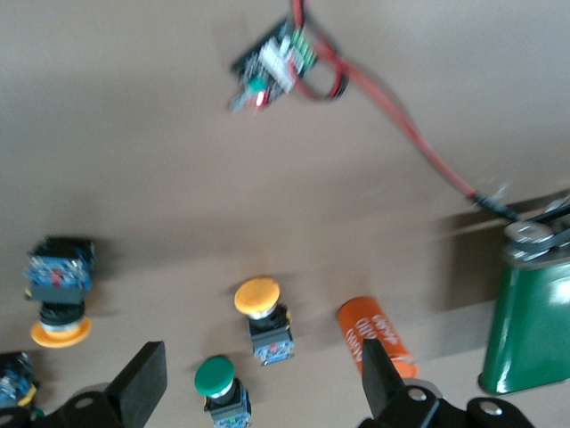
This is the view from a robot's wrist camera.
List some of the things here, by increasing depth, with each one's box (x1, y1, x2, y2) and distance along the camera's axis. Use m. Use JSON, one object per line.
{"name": "circuit board", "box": [231, 19, 316, 111], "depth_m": 0.226}
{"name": "yellow push button", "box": [30, 317, 92, 349], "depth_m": 0.263}
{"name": "yellow push button", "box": [234, 276, 281, 316], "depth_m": 0.291}
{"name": "green metal flask", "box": [479, 222, 570, 394], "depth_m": 0.306}
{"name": "orange cylinder", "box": [338, 297, 419, 378], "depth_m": 0.315}
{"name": "green push button", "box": [194, 357, 235, 397], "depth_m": 0.323}

